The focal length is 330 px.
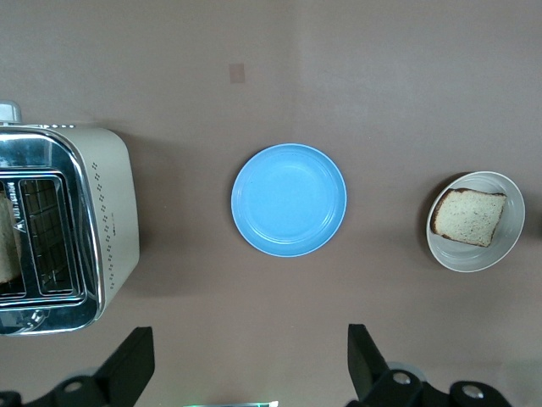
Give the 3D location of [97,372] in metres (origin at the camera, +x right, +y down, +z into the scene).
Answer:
(-0.062, 0.058, 0.115)

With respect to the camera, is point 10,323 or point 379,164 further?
point 379,164

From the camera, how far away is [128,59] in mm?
500

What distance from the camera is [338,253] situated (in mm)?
620

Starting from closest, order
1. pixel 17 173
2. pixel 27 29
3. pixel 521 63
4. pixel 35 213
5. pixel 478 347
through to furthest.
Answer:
pixel 17 173, pixel 35 213, pixel 27 29, pixel 521 63, pixel 478 347

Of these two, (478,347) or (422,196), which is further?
(478,347)

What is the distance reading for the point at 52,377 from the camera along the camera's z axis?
0.613 m

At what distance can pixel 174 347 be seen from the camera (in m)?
0.628

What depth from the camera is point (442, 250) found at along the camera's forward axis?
2.083 ft

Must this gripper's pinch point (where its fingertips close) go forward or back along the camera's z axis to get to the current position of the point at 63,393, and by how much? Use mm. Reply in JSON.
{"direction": "back", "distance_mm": 64}

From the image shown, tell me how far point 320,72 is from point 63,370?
2.342ft

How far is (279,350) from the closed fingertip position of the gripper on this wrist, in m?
0.543

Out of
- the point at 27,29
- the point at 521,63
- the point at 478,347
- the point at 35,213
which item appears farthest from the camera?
the point at 478,347

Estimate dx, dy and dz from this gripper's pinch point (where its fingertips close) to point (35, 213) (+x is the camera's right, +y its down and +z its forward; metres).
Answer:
(-0.266, -0.055, 0.213)

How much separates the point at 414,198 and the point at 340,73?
0.266 m

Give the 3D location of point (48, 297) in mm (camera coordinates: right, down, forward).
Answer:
(-272, 109, 393)

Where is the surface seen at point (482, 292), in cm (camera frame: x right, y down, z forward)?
(43.7, 17.9, 68.1)

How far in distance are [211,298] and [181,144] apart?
28.6 cm

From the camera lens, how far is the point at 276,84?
21.02 inches

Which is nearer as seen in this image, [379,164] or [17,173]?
[17,173]

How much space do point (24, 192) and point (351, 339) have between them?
388 mm

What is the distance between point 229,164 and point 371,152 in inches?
9.88

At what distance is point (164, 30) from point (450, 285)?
70.1 centimetres

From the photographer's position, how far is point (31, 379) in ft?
1.995

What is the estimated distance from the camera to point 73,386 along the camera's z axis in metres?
0.102

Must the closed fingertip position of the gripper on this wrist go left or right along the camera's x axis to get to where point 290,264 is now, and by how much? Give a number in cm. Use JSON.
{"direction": "right", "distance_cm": 4.1}

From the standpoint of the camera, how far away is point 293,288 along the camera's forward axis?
627 mm
